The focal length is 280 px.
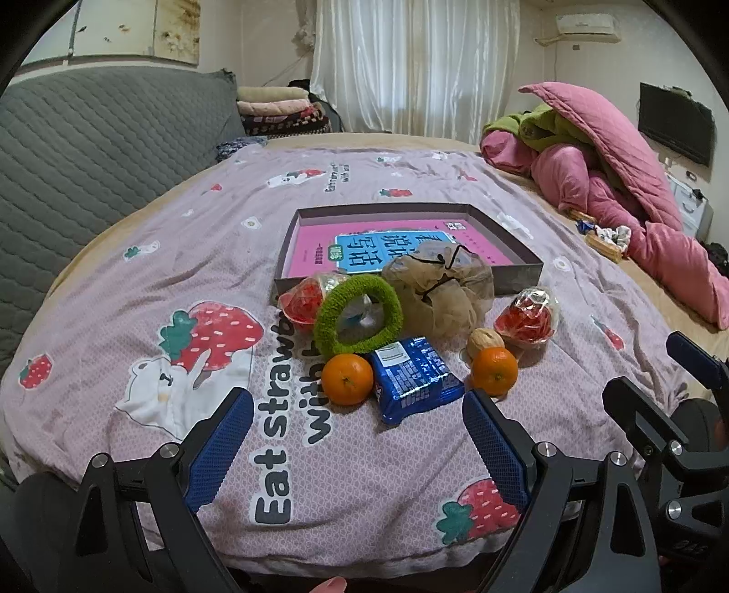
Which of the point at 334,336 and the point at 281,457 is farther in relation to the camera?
the point at 334,336

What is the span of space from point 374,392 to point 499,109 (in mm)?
3386

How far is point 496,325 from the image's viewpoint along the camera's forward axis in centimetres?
23.3

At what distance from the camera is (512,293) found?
291mm

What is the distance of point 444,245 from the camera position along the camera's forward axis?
235 millimetres

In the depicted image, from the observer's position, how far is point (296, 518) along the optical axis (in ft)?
0.439

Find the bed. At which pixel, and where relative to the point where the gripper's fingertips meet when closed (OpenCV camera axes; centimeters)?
(136,256), offset (-38.3, -13.1, 23.2)

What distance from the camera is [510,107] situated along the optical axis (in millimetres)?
2163

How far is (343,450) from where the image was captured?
170mm

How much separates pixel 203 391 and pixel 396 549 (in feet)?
0.594

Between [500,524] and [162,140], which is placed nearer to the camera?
[500,524]

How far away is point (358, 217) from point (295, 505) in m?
0.411

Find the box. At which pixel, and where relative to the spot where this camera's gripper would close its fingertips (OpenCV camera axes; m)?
(410, 211), offset (0.085, -0.205, 0.318)

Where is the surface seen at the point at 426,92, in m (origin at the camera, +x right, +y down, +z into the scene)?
(0.653, -2.169, 2.096)

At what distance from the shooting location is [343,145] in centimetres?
106.2

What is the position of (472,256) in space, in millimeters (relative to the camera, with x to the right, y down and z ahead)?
(107, -53, 248)

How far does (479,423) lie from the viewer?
95 millimetres

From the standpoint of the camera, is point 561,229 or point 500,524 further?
point 561,229

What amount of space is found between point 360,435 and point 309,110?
6.811ft
